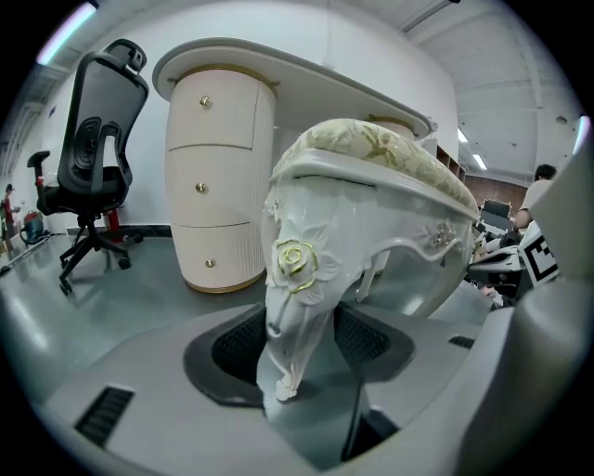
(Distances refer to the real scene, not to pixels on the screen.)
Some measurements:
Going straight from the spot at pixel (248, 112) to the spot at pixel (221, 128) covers 88 mm.
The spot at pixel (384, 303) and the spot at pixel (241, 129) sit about 757 mm from each other.
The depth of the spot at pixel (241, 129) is 293 mm.
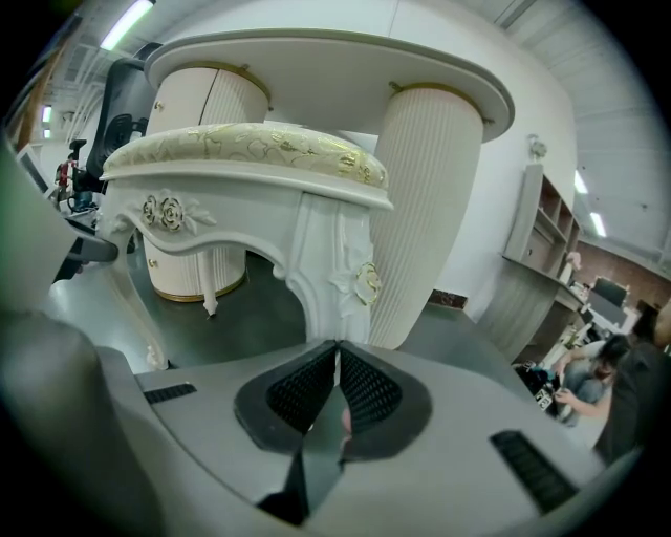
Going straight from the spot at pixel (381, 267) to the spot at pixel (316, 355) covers 291 mm.
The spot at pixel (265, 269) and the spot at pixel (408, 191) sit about 673 mm from each other.
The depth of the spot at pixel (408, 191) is 292 mm.
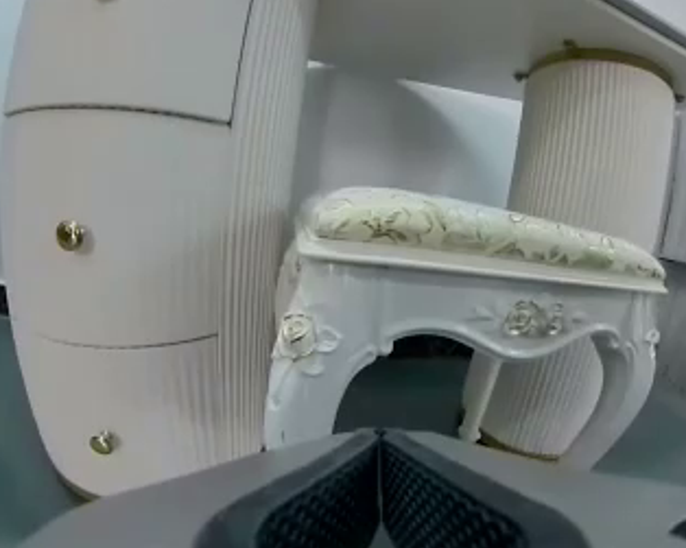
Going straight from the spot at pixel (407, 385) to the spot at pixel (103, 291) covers 646 mm.
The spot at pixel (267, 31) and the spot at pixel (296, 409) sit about 339 mm from each other.
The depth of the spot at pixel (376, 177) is 771 mm.
